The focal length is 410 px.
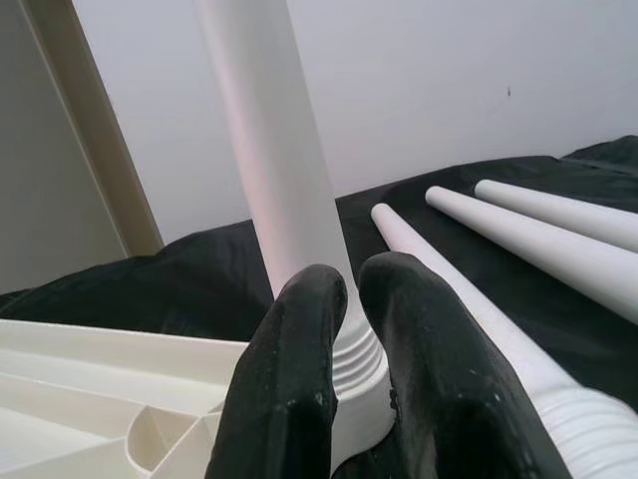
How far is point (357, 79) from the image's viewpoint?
546 millimetres

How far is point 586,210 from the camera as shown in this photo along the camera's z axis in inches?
12.09

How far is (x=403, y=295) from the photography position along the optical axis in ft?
0.26

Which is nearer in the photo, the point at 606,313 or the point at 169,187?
the point at 606,313

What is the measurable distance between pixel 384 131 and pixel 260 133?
0.44 metres

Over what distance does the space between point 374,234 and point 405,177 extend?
0.16 m

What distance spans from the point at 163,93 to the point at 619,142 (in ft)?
2.05

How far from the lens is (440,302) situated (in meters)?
0.07

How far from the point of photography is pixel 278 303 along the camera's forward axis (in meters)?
0.08

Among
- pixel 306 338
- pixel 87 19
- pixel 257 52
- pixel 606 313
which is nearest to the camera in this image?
pixel 306 338

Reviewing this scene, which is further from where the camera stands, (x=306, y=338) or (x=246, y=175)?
(x=246, y=175)

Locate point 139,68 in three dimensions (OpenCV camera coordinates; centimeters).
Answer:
(-24.3, -22.4, 54.5)

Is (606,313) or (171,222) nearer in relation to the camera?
(606,313)

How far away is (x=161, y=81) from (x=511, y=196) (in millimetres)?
465

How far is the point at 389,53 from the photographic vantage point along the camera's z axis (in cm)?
53.7

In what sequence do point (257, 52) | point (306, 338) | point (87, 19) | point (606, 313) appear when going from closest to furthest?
point (306, 338)
point (257, 52)
point (606, 313)
point (87, 19)

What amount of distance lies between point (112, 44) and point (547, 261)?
0.57 meters

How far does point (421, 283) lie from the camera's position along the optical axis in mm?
78

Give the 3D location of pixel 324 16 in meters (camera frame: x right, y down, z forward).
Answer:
(0.007, -0.281, 0.522)

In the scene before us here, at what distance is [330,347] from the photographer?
2.67 inches

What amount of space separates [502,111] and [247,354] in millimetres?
589

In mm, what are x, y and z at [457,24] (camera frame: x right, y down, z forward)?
(181, -274, 526)

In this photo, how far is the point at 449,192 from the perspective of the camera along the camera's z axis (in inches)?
18.06
